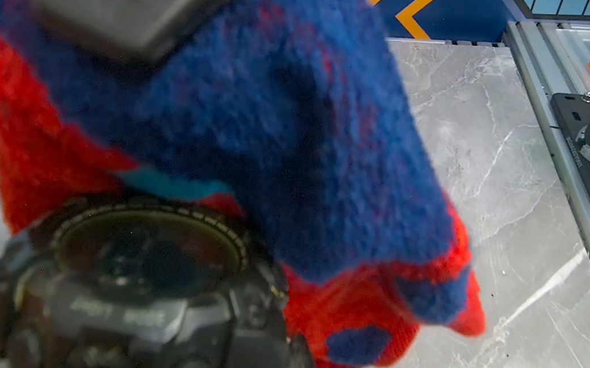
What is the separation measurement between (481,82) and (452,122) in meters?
0.102

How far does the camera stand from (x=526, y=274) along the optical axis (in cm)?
32.4

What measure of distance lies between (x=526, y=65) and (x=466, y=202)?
0.281 m

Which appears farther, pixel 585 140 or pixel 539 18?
pixel 539 18

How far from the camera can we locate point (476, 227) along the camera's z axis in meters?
0.356

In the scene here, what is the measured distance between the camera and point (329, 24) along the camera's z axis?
6.1 cm

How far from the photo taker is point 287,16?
5.9 cm

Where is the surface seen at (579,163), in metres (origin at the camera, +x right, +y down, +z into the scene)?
(0.282, -0.021, 0.394)

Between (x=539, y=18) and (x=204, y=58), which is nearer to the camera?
(x=204, y=58)

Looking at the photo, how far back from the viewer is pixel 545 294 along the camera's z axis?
31.3cm

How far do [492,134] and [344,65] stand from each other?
43.4cm

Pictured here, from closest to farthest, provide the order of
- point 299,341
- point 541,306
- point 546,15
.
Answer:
point 299,341
point 541,306
point 546,15

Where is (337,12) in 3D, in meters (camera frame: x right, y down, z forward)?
(0.007, -0.027, 0.062)

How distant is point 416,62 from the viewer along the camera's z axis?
21.75 inches

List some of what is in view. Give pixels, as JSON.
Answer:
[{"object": "red-and-blue cloth", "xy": [276, 110]}, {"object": "black watch", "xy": [121, 306]}]

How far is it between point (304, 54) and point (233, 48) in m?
0.011

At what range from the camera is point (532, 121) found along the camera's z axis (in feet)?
1.480

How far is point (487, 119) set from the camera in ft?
1.505
